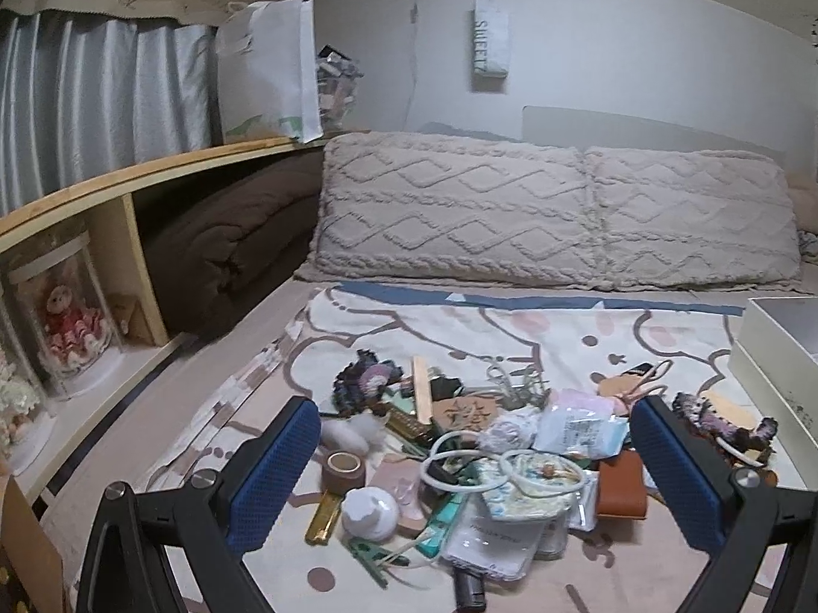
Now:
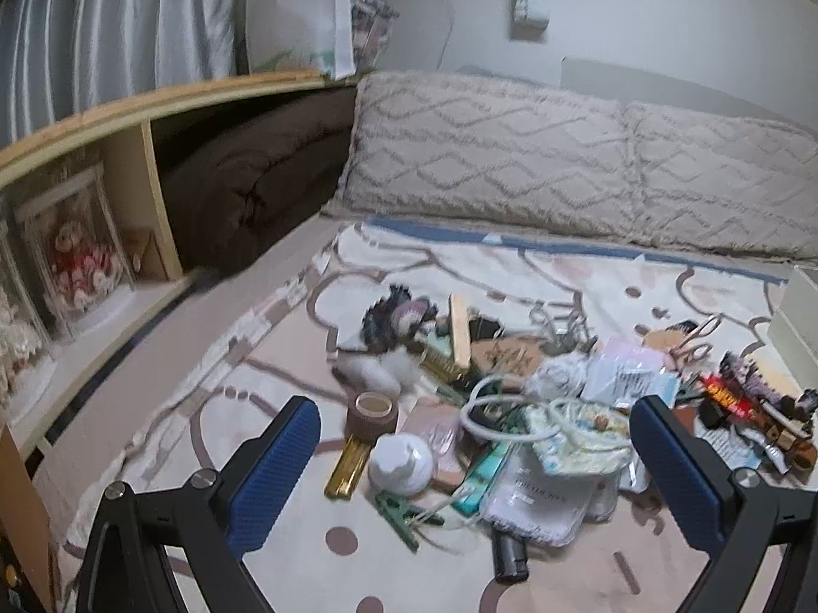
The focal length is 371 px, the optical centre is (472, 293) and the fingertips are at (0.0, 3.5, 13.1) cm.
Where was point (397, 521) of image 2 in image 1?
[368, 562]
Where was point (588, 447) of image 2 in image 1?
[535, 493]
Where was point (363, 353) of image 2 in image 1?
[334, 415]
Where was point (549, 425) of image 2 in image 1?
[500, 475]
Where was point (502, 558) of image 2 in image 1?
[462, 592]
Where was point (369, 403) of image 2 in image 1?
[339, 461]
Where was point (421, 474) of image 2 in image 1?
[387, 521]
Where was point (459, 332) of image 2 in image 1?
[421, 393]
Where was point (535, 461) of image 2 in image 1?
[485, 508]
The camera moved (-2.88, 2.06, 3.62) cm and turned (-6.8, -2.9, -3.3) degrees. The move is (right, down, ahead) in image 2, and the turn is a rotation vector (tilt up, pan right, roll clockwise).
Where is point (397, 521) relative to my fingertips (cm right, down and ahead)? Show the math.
Same point in image 1: (368, 562)
Lens distortion: too large to triangulate
Depth by eye ≈ 21.8 cm
Right of the camera ≈ -5.2 cm
Down from the camera ≈ 15.9 cm
From the fingertips = (right, down, depth) − fingertips = (-5.2, 15.9, 21.8) − (0.0, 3.5, 13.1) = (-5.2, 12.4, 8.7) cm
Would closing now pinch that exact spot? no
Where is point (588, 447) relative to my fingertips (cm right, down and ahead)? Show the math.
Same point in image 1: (535, 493)
Lens distortion: too large to triangulate
Depth by eye ≈ 24.7 cm
Right of the camera ≈ 8.6 cm
Down from the camera ≈ 11.4 cm
From the fingertips = (right, down, depth) − fingertips = (8.6, 11.4, 24.7) − (0.0, 3.5, 13.1) = (8.6, 7.9, 11.6) cm
Would closing now pinch that exact spot? no
